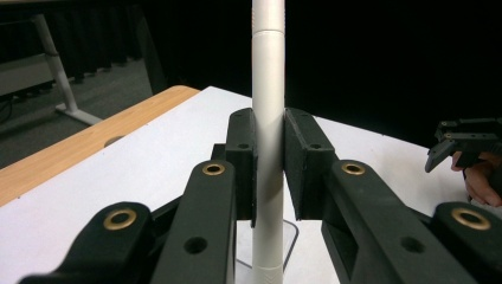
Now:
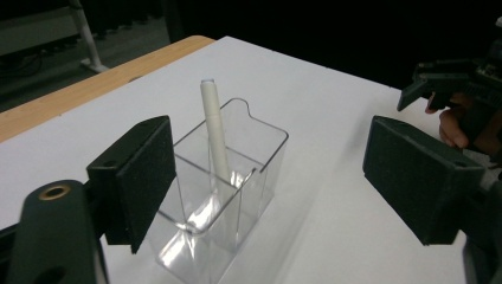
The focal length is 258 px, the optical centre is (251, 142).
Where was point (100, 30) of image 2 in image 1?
[77, 74]
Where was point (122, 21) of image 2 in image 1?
[101, 64]
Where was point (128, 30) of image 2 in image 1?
[107, 72]
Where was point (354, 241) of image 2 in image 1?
out of view
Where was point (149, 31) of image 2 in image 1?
[129, 73]
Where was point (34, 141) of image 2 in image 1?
out of view
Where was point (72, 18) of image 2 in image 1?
[48, 64]
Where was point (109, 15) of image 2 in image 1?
[87, 59]
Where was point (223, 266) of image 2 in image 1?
out of view
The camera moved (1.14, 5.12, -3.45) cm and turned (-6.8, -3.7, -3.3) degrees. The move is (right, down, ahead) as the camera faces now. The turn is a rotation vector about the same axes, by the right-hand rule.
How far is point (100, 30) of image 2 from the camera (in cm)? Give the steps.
In image 1: (77, 74)
Lens distortion: small
With the camera's turn undone = (77, 74) rotated by (6.8, 3.7, 3.3) degrees = (99, 34)
Disparity in y = 34 - 30 = 4 px, too small to triangulate
Estimated depth ~ 211.4 cm
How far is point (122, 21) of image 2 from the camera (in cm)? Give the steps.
In image 1: (101, 64)
Lens distortion: small
With the camera's turn undone = (101, 64) rotated by (6.8, 3.7, 3.3) degrees = (122, 24)
Disparity in y = 24 - 21 = 3 px, too small to triangulate
Estimated depth ~ 225.5 cm
